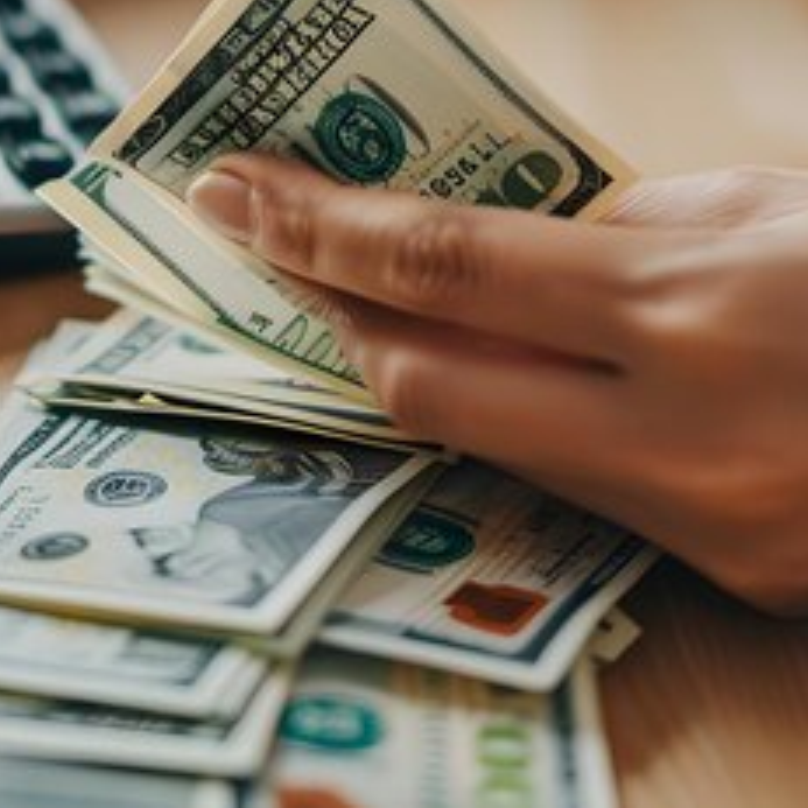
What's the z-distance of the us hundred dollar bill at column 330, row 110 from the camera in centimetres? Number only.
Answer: 70.1
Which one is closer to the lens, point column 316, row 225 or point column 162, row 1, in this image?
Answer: point column 316, row 225
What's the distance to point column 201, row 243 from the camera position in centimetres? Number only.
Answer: 71.2
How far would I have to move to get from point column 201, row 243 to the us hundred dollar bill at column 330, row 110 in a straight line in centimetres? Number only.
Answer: 3.4
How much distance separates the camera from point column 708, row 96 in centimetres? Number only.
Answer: 85.2
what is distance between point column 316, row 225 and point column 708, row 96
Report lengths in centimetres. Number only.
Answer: 19.1
